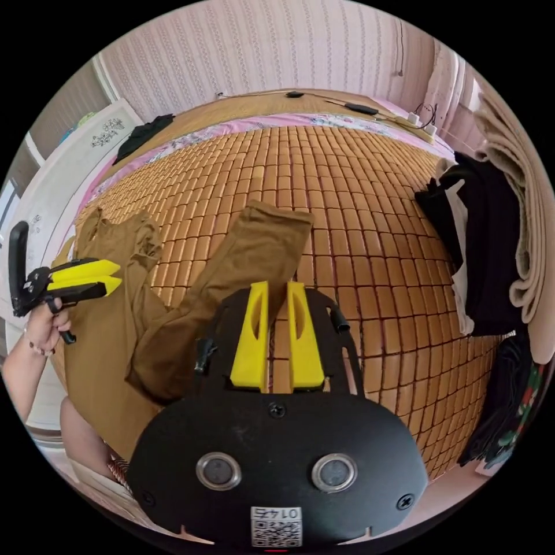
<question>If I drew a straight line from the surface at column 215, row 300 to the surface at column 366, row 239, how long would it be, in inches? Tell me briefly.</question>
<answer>About 8.2 inches.</answer>
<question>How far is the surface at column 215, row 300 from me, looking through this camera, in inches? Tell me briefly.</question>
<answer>Close to 7.0 inches.</answer>
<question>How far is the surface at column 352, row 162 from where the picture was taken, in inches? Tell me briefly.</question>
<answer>10.2 inches, roughly.</answer>
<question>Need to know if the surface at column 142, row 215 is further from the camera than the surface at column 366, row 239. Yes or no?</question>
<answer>Yes</answer>
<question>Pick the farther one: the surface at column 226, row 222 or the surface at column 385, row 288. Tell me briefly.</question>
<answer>The surface at column 226, row 222 is more distant.</answer>
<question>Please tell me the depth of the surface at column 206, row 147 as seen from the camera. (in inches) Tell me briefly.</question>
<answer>I'd say 13.3 inches.</answer>
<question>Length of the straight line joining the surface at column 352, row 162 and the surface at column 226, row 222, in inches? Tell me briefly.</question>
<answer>Roughly 11.0 inches.</answer>
